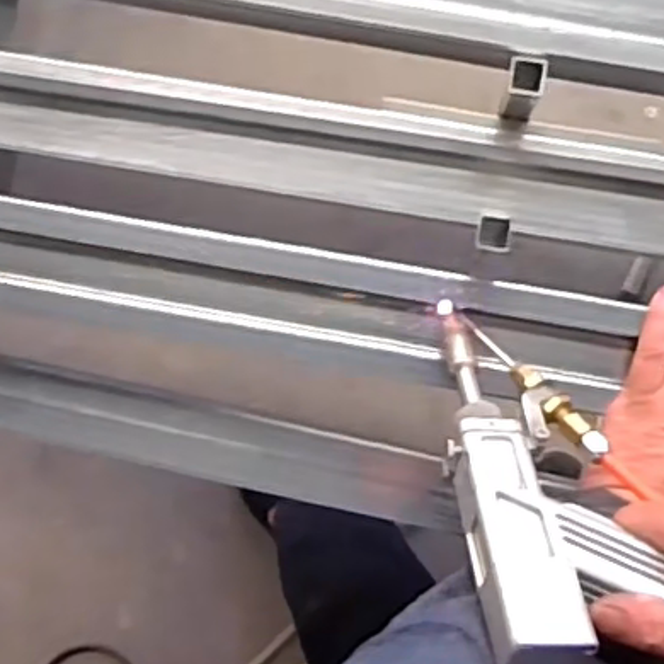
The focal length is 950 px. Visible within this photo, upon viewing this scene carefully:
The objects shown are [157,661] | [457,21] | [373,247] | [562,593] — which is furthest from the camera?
[157,661]

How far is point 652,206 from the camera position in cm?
59.9

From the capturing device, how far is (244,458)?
647 mm

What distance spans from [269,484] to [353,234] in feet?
1.184

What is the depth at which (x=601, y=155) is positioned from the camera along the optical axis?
0.600 m

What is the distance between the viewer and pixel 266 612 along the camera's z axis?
143.4 centimetres

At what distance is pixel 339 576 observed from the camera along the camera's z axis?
1.005 meters

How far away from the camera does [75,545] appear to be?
1442 millimetres

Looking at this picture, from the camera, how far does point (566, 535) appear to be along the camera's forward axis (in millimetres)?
441

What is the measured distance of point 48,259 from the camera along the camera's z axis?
647 mm

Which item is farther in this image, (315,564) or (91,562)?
(91,562)

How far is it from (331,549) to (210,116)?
54.7cm

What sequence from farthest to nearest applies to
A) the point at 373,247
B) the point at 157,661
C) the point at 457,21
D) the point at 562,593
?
the point at 157,661 > the point at 373,247 > the point at 457,21 > the point at 562,593

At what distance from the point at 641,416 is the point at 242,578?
3.258 feet

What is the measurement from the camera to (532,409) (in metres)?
0.521

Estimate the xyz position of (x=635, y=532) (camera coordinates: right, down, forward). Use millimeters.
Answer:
(144, 94, 443)

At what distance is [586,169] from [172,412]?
1.029ft

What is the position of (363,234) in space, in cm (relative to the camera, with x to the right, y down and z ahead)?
(3.1, -9.6, 94.8)

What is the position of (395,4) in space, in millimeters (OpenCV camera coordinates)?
(38, -196, 581)

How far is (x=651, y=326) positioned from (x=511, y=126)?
0.154 metres

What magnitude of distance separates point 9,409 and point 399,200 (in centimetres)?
30.4

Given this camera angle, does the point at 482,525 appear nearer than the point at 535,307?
Yes

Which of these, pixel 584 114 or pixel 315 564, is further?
pixel 584 114
